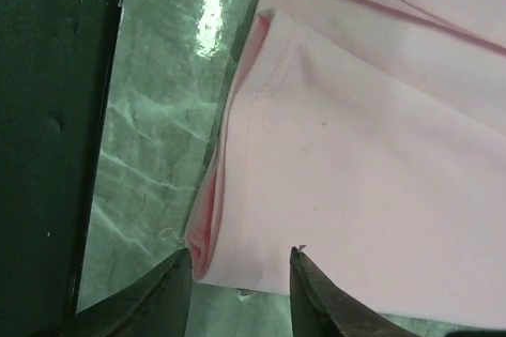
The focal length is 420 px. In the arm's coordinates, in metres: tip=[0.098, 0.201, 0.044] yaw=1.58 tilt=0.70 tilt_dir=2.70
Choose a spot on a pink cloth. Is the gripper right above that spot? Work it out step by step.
Pink cloth: pixel (410, 147)
Where the gripper would land: (214, 233)
Error right in the image ≈ 0.104 m
Error up in the image ≈ 0.032 m
Image right, in the arm's axes = (cos(yaw), sin(yaw)) = (cos(1.58), sin(1.58)) = (-0.009, 1.000)
Image up, in the arm's axes = (-sin(yaw), cos(yaw)) = (-1.000, -0.009)
Move = error right * image right + error up * image up = 0.104 * (-0.009, 1.000) + 0.032 * (-1.000, -0.009) = (-0.033, 0.104) m
New position = tip + move = (0.098, 0.201) + (-0.033, 0.104) = (0.065, 0.305) m
Distance to move = sqrt((-0.033)^2 + 0.104^2) = 0.109 m
Lined up (within 0.02 m)? 0.109 >= 0.02, so no
